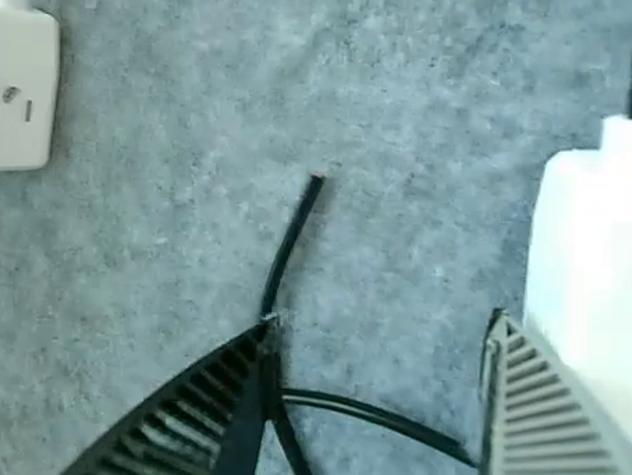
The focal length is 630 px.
Question: Which one is farther, camera-wise: the point at 287,357 or the point at 508,145?
(A) the point at 287,357 (B) the point at 508,145
Answer: A

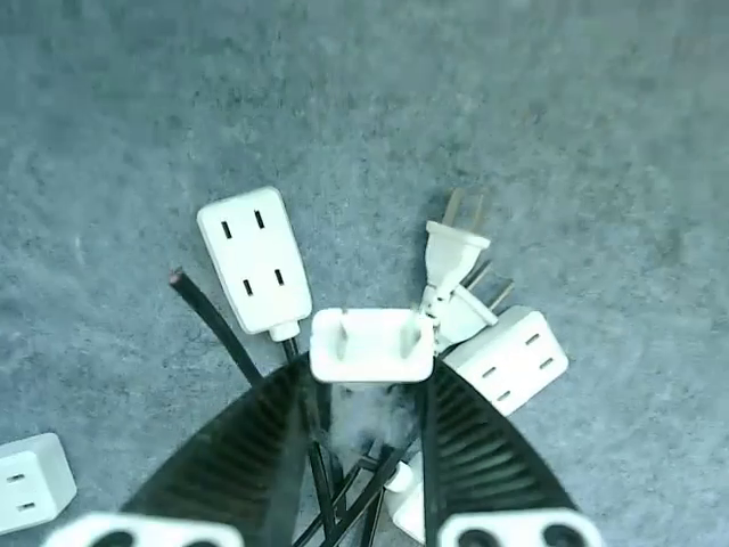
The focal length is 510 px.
Question: Which one is farther, camera-wise: the angled outlet at pixel 506,359 or the held plug at pixel 371,343?
(A) the held plug (B) the angled outlet
Answer: B

